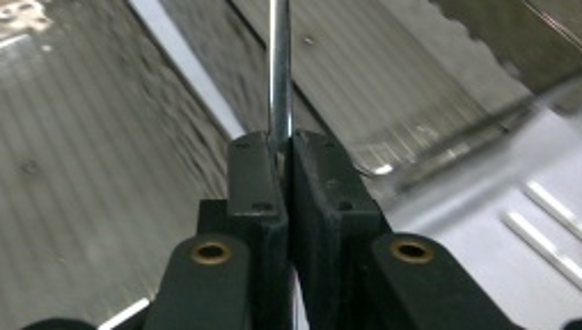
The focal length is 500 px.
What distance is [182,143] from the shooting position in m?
0.259

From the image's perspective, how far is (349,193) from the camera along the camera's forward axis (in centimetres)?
8.0

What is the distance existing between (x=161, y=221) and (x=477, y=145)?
17.2 centimetres

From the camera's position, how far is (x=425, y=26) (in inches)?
13.71

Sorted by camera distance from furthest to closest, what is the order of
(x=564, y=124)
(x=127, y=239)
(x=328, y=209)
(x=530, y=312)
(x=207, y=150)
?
(x=564, y=124) → (x=530, y=312) → (x=127, y=239) → (x=207, y=150) → (x=328, y=209)

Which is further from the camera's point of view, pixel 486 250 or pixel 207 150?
pixel 486 250

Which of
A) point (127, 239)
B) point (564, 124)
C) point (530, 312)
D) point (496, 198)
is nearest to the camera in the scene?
point (127, 239)

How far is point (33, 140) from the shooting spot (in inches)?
10.50

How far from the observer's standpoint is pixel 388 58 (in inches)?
13.62

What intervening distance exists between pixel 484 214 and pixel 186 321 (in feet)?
0.881

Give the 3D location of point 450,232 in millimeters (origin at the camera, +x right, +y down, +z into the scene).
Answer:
(87, 37, 287)

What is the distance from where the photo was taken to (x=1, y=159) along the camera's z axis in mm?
258

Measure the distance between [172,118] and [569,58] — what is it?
0.683 ft

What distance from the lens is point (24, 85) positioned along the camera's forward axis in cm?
28.4

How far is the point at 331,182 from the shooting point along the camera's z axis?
82 millimetres

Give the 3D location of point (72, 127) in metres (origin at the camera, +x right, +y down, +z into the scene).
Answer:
(-0.127, -0.022, 0.275)

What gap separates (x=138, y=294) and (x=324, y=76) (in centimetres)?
17.8

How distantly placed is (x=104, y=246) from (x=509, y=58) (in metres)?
0.251

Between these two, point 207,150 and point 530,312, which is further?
point 530,312

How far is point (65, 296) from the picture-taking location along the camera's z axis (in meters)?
0.229

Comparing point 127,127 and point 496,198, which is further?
point 496,198

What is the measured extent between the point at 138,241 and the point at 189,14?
143 millimetres

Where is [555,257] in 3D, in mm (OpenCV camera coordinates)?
(143, 50, 289)
